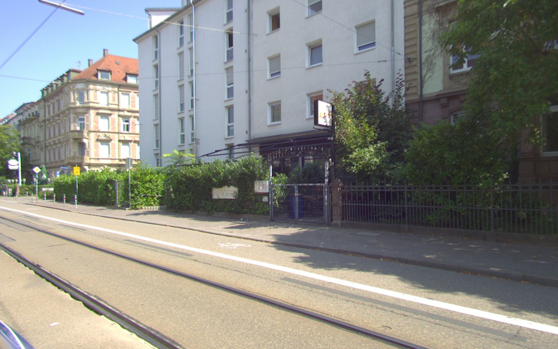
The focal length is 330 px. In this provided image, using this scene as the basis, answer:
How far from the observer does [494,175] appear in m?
8.20

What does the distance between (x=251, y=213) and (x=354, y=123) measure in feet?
18.2

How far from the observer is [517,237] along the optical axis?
7754 millimetres

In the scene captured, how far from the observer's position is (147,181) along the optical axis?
21.3m

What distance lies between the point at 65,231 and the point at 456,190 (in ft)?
41.3

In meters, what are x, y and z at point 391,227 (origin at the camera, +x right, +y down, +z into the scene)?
(3.34, 1.52, 9.80)

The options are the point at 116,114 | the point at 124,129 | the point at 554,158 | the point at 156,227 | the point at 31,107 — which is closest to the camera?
the point at 554,158

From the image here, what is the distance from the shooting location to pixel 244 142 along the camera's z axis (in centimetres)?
2293

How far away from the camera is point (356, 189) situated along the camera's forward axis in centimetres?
1098

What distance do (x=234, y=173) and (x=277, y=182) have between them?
2.09 metres

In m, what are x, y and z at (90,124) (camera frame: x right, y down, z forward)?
(-26.09, -6.68, 46.92)

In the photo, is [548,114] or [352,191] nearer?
[548,114]

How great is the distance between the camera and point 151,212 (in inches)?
819

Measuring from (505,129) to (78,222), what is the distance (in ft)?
54.2

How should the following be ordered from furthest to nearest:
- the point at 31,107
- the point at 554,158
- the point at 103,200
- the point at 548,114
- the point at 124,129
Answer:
the point at 31,107, the point at 124,129, the point at 103,200, the point at 554,158, the point at 548,114

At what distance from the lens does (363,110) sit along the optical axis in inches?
495

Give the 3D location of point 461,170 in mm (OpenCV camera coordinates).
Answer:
(5214, -113, 9430)

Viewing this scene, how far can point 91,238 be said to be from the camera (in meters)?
9.95

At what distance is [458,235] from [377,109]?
5.86 metres

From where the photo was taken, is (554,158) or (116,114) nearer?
(554,158)

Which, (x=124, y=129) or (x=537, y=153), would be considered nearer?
(x=537, y=153)

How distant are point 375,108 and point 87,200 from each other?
22.9 metres

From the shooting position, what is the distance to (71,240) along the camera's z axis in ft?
31.1
